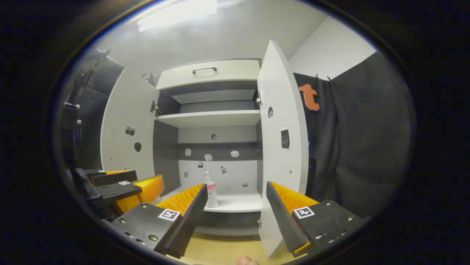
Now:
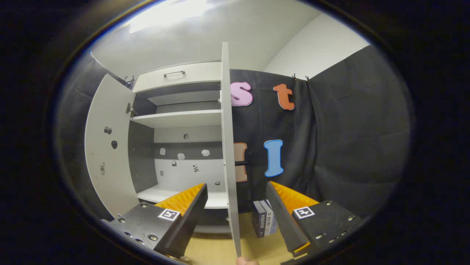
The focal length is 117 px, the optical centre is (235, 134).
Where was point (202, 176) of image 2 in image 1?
[229, 177]
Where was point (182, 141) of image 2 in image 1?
[210, 142]
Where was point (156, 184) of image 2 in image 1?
[179, 186]
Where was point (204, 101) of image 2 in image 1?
[234, 100]
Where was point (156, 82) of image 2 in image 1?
[184, 79]
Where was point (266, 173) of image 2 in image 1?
hidden
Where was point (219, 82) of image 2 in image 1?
[254, 81]
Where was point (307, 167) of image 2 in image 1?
[329, 168]
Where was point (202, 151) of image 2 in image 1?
[231, 152]
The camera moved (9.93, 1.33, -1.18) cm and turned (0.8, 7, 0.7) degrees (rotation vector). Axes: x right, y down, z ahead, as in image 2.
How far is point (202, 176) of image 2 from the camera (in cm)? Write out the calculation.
Same point in image 1: (229, 177)
Lens distortion: too large to triangulate
Depth ≈ 70.0 cm
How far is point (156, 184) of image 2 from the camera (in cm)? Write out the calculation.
Same point in image 1: (179, 186)
Lens distortion: too large to triangulate
Depth ≈ 61.4 cm
